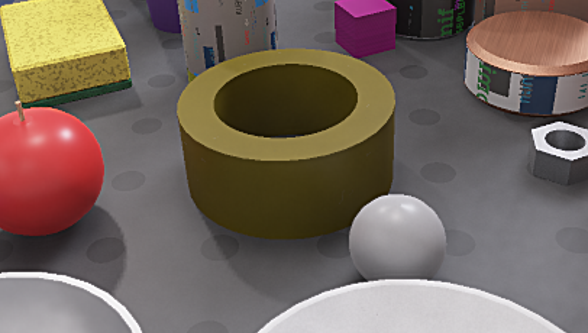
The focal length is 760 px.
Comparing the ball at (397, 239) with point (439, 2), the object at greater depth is point (439, 2).
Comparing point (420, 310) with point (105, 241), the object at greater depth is point (105, 241).
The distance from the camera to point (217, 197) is 0.379 m.
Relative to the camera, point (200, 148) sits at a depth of 0.369 m.
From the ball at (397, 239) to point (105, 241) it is 0.153 m.
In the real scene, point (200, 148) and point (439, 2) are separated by 0.239 m, point to point.
